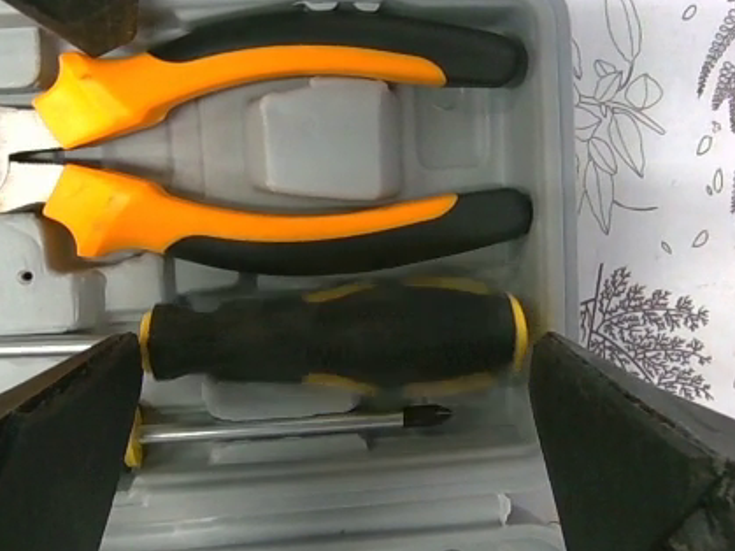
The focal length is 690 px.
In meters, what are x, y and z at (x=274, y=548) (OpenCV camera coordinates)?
(-0.022, 0.065, 0.164)

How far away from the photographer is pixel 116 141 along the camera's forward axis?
0.159 metres

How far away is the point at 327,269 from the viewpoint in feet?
0.508

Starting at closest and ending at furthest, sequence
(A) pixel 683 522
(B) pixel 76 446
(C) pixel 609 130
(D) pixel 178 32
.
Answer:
(A) pixel 683 522, (B) pixel 76 446, (D) pixel 178 32, (C) pixel 609 130

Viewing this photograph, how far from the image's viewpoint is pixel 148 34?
0.484 ft

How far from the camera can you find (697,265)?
0.187m

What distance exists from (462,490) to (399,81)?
3.84 inches

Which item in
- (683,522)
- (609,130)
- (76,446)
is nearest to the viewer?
(683,522)

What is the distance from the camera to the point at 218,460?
0.165 metres

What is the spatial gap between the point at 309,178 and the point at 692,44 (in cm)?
10.8

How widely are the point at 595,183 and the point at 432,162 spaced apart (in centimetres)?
4.6

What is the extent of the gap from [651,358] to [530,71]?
0.281ft

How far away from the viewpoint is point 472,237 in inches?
6.17

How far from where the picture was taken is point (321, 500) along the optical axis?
166 mm

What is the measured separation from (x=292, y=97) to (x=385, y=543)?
108 mm

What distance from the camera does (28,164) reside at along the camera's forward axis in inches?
5.81

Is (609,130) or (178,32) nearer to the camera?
(178,32)

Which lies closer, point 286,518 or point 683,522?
point 683,522

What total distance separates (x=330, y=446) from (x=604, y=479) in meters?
0.075

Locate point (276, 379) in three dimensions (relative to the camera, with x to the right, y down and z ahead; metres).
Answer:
(-0.020, 0.023, 0.150)

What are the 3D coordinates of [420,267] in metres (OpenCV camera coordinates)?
(0.012, -0.002, 0.166)

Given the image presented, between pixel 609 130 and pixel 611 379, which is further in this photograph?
pixel 609 130

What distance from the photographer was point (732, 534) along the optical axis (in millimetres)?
75
